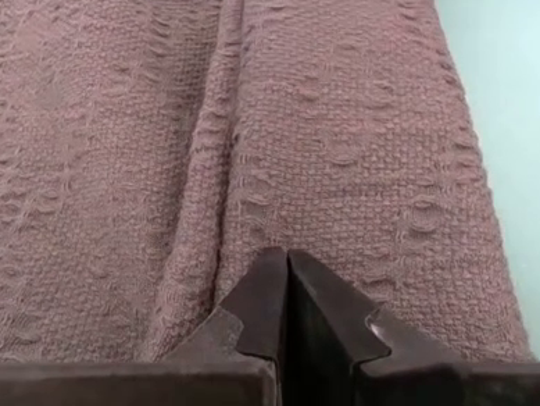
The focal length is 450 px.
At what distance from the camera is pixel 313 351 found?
8.1 cm

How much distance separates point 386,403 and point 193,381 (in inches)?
1.03

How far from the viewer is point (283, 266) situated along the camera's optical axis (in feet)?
0.318

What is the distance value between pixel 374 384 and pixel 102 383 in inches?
1.31

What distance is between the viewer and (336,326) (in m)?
0.070

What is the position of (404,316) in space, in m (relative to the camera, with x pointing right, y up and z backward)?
(0.031, -0.026, -0.108)

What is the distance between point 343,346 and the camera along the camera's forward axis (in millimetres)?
65

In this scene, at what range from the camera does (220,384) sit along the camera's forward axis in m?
0.035

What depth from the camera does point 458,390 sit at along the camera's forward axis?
0.122 feet

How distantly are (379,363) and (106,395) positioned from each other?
3.6 centimetres

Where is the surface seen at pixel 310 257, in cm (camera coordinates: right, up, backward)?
(0.9, -1.2, -10.2)

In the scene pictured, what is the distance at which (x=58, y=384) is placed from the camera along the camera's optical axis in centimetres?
3.5

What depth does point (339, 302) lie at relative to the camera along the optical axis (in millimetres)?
78

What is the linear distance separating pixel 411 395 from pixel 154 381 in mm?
26

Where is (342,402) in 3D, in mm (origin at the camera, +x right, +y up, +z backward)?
(10, -29, -67)

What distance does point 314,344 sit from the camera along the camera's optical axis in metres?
0.080
